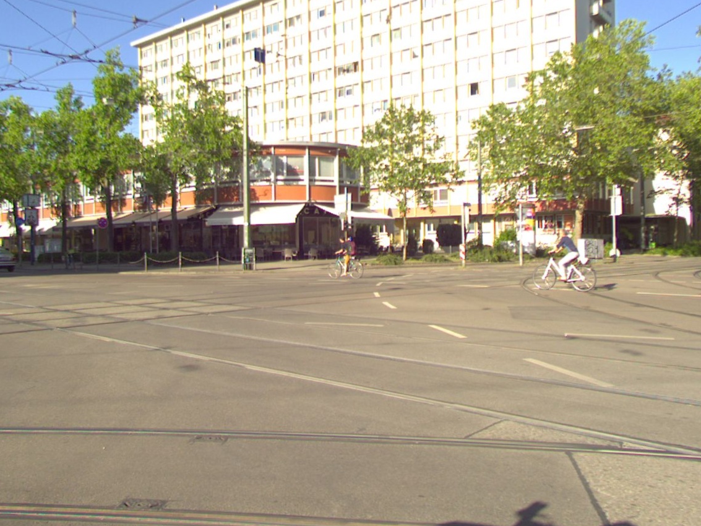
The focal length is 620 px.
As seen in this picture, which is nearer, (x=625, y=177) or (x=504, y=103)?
(x=625, y=177)

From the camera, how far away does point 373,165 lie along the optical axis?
3910 centimetres

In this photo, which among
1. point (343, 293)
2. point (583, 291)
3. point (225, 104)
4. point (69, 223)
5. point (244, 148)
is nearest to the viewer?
point (343, 293)

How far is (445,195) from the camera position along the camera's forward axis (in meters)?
77.3

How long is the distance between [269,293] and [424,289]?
3488mm

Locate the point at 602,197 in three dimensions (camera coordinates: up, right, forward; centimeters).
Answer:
(673, 2636, 6550)

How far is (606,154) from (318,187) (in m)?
22.0

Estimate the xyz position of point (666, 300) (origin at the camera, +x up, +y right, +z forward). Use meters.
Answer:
(-0.66, 5.76, 11.57)

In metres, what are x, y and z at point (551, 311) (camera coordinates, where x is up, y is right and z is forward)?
(-0.71, 3.03, 9.52)

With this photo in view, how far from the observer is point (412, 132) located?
39.8m

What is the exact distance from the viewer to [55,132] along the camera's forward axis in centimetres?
4918

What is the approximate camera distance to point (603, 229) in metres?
71.7

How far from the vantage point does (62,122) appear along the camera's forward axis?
50368 millimetres

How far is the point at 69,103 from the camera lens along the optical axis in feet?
167

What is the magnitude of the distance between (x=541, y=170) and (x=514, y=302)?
40534 millimetres

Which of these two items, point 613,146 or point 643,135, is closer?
point 643,135

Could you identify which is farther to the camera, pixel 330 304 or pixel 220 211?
pixel 220 211

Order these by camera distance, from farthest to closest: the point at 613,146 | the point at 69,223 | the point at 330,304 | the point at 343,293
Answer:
the point at 69,223 → the point at 613,146 → the point at 343,293 → the point at 330,304

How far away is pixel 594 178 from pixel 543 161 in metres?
5.75

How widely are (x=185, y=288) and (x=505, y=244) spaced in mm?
37855

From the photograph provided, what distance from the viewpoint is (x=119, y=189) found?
171 ft

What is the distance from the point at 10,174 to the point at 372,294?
52354 mm

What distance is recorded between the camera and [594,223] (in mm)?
68241
